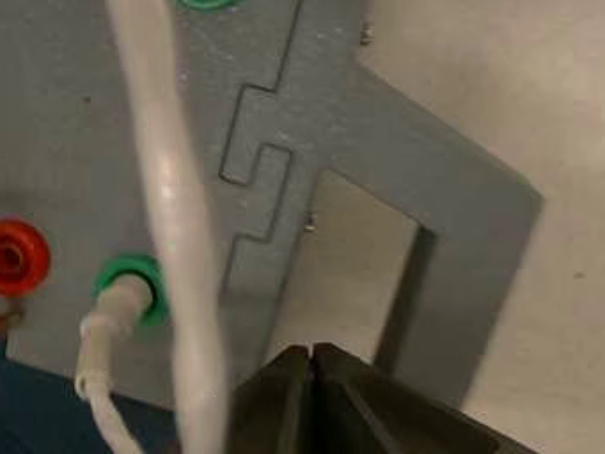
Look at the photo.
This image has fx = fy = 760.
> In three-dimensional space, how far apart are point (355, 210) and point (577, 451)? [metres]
Approximately 0.099 m.
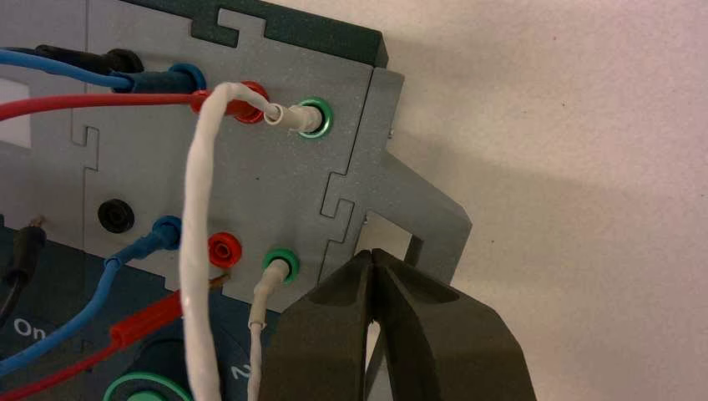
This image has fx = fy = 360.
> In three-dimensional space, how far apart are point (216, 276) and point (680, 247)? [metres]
Approximately 0.243 m.
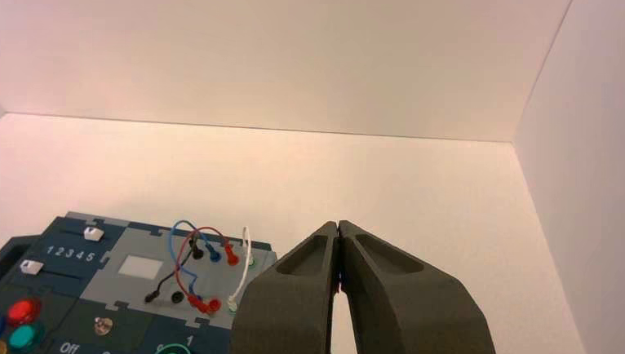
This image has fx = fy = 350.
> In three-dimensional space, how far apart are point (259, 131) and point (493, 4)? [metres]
Approximately 0.448 m.
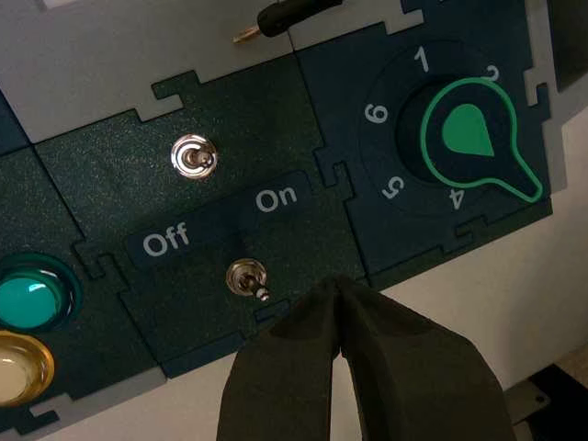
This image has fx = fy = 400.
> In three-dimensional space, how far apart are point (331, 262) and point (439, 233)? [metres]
Approximately 0.052 m.
